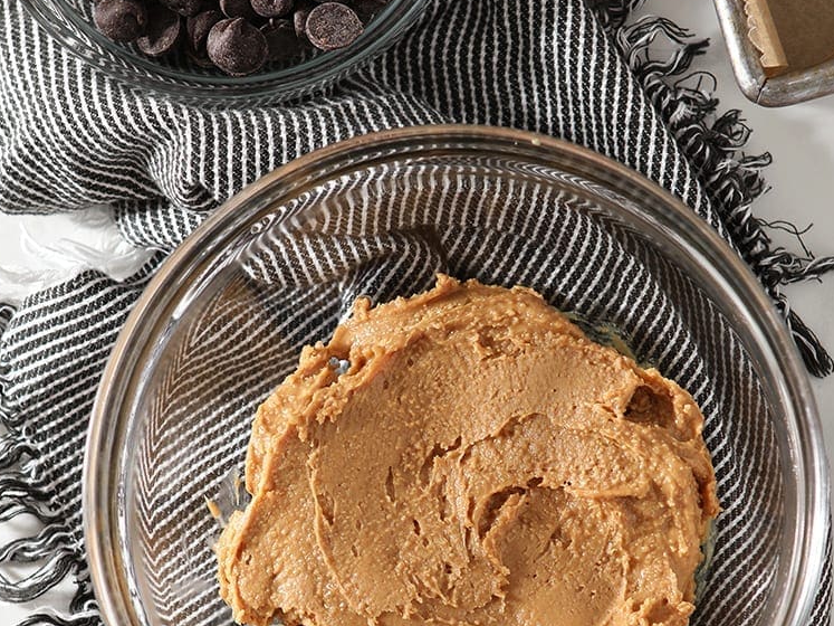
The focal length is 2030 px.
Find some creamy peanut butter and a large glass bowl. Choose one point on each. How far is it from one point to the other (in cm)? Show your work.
Creamy peanut butter: at (476, 519), depth ≈ 49.5 cm
Large glass bowl: at (289, 309), depth ≈ 53.1 cm
Gap in the image plane ≈ 7.2 cm
Depth gap = 53.1 − 49.5 = 3.6 cm
Total distance = √(gap in the image plane² + depth gap²) = √(7.2² + 3.6²) = 8.0 cm
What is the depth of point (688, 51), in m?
0.563
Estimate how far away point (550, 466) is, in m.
0.497
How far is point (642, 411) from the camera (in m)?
0.512
